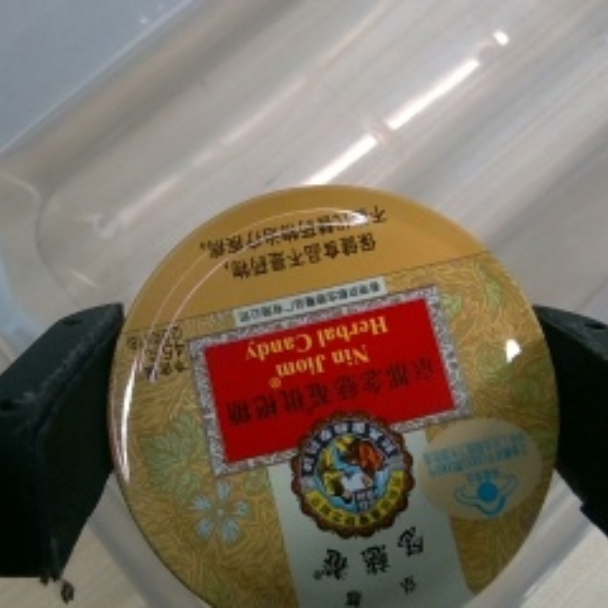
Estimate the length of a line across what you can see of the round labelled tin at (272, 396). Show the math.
Physical size ≈ 6.6 cm
Edge pixels: (112, 396), (556, 396)
Apparent size = 556 − 112 = 444 px
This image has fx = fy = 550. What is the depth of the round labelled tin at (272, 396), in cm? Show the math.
Depth = focal length × physical size ÷ apparent size = 550 × 6.6 ÷ 444 = 8.2 cm
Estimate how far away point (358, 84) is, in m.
0.23
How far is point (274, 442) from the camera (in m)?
0.08
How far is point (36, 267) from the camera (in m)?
0.22
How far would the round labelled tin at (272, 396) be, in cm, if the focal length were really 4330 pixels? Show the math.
Depth = focal length × physical size ÷ apparent size = 4330 × 6.6 ÷ 444 = 64.4 cm
